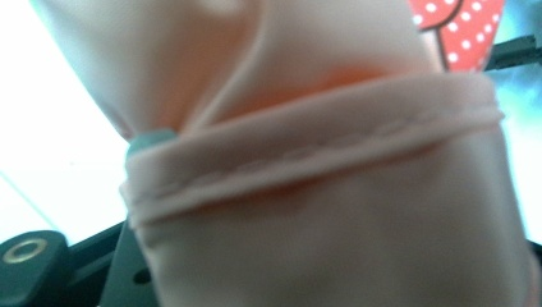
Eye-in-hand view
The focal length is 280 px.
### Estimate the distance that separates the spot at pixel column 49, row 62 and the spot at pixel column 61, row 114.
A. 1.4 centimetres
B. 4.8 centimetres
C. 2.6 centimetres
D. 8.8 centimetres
B

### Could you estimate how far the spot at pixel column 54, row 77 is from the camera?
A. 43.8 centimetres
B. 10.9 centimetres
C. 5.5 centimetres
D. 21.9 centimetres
D

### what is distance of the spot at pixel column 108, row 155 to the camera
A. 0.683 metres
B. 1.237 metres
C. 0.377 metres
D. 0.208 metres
D

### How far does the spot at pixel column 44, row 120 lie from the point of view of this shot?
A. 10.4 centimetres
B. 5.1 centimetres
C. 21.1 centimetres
C

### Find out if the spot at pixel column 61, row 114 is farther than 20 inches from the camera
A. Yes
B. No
B

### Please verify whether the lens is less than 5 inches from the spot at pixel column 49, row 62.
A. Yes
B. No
B

